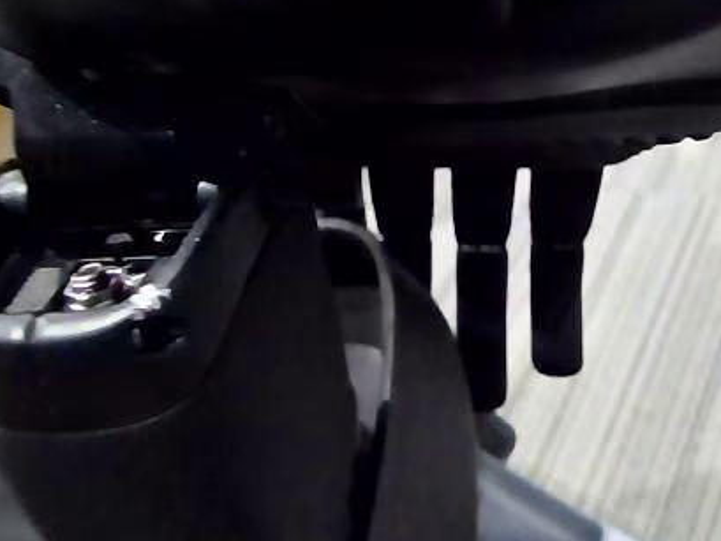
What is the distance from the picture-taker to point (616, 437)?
0.596 metres

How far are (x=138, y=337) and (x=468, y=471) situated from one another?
53 millimetres

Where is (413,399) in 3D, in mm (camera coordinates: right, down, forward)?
(8, 19, 77)

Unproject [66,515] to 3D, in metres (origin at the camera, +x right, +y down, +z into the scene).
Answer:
(-0.027, 0.023, 0.053)

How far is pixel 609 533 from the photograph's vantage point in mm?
91

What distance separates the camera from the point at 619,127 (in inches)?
2.54

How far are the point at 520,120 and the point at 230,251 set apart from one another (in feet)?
0.124

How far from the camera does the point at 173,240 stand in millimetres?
57

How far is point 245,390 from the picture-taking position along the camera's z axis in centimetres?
5.3

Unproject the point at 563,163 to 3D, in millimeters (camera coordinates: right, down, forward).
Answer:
(29, -15, 74)

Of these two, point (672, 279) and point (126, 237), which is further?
point (672, 279)

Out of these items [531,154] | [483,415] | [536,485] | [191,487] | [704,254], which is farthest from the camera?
[704,254]

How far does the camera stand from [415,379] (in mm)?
79

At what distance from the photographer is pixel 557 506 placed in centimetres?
9.3

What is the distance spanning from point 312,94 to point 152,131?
0.017 m

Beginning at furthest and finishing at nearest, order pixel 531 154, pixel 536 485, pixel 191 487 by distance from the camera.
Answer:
pixel 536 485
pixel 531 154
pixel 191 487

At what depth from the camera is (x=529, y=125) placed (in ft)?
0.211

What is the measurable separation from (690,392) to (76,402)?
2.217 feet

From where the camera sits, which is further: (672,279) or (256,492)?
(672,279)

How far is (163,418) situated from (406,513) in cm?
3.7

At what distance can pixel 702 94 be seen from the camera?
0.195 ft

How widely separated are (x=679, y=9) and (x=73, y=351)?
0.062m

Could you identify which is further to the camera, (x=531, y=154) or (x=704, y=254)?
(x=704, y=254)
